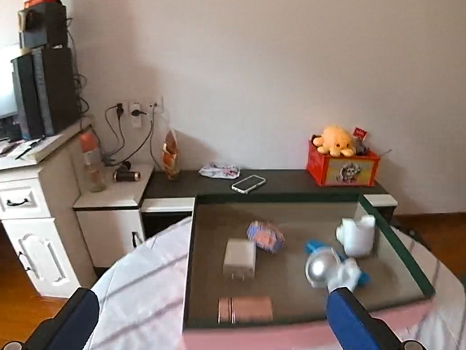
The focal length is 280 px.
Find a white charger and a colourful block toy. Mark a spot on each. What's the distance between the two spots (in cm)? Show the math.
White charger: at (239, 258), depth ≈ 33.9 cm
Colourful block toy: at (265, 236), depth ≈ 35.2 cm
Offset in the image plane ≈ 4.4 cm
Depth offset = 35.2 − 33.9 = 1.3 cm
Straight-line distance = √(offset in the image plane² + depth offset²) = √(4.4² + 1.3²) = 4.6 cm
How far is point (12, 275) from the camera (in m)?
1.254
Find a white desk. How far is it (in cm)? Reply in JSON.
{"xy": [7, 185], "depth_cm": 81.6}
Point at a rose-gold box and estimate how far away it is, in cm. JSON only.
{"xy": [246, 310], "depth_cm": 24.4}
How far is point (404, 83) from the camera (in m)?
1.129
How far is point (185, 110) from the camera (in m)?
1.238
